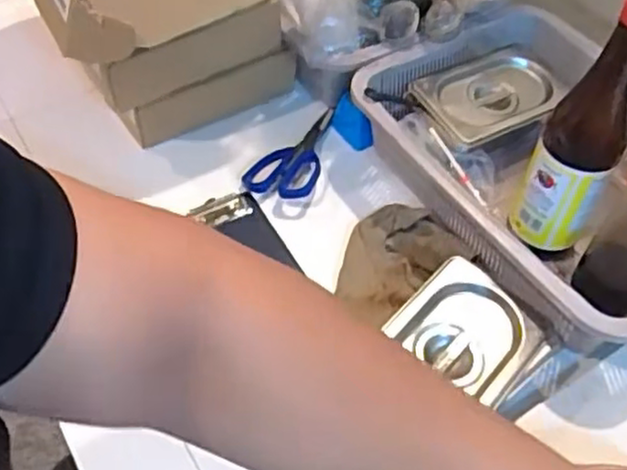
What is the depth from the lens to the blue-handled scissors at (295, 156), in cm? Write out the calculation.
Edge pixels: (241, 182), (332, 114)
Physical size parallel to the image plane ~ 12.9 cm
Apparent size = sqrt((332 - 241)**2 + (182 - 114)**2) = 114 px
Focal length ~ 710 px
Distance from the camera = focal length * physical size / apparent size = 710 * 12.9 / 114 = 80.3 cm
